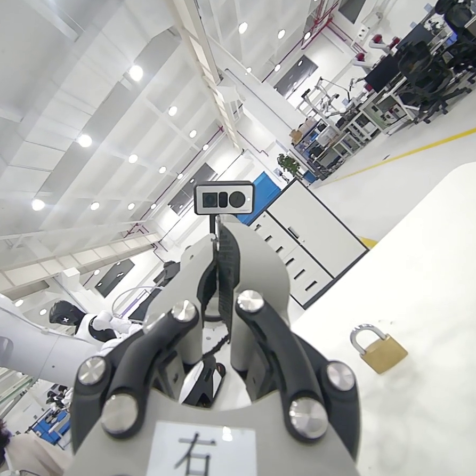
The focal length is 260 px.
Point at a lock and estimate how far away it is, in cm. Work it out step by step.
Position in the image: (379, 351)
Endpoints: (363, 360), (387, 334)
Size in the image = √((387 − 363)² + (360 − 334)²) = 35 px
Real size ≈ 4.3 cm
Depth = focal length × real size / size in the image = 260 × 4.3 / 35 = 31.9 cm
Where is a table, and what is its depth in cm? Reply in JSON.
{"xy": [446, 239], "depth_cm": 37.6}
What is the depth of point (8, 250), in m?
4.116
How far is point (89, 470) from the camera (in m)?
0.048
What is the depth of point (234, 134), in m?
5.779
